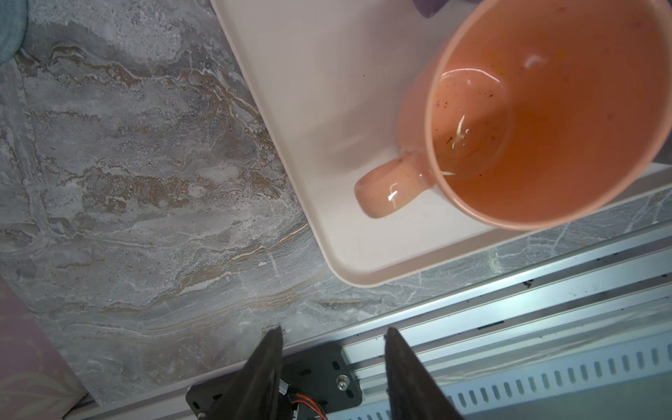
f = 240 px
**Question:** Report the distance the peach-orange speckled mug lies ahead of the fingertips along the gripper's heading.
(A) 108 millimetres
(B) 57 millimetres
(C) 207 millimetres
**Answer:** A

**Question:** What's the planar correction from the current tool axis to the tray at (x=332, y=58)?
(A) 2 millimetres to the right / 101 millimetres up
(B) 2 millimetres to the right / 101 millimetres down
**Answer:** A

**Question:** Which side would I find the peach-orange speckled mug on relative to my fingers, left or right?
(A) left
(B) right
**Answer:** B

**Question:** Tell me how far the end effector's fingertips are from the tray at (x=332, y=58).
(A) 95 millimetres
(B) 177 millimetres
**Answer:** B

